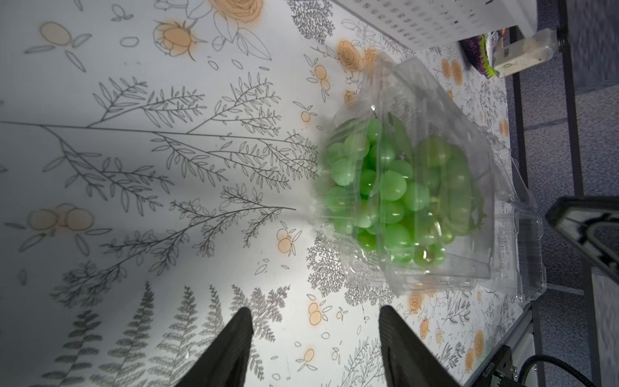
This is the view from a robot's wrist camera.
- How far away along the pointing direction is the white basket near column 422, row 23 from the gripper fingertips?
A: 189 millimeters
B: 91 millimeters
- A
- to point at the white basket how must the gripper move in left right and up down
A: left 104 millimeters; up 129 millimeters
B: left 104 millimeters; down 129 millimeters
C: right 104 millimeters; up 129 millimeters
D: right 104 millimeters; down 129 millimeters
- C
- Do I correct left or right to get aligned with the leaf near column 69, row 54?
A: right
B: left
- B
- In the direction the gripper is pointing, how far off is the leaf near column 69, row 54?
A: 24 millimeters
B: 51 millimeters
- B
